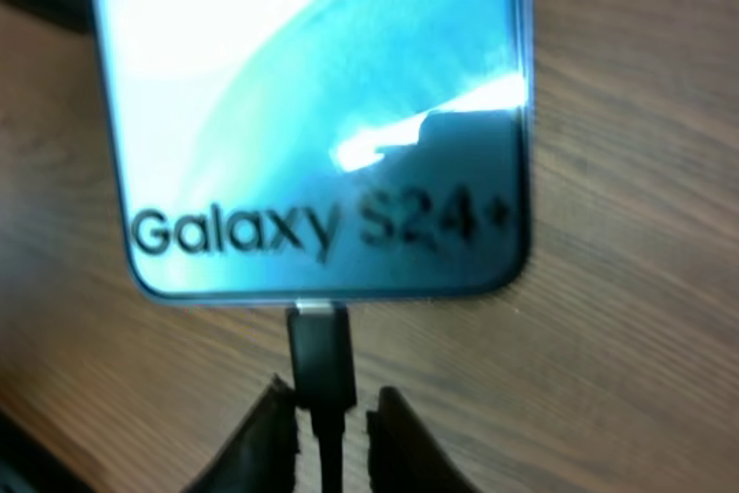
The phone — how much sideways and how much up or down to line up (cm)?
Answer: 0.3 centimetres to the left, 5.9 centimetres up.
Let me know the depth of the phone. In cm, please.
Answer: 7.3 centimetres.
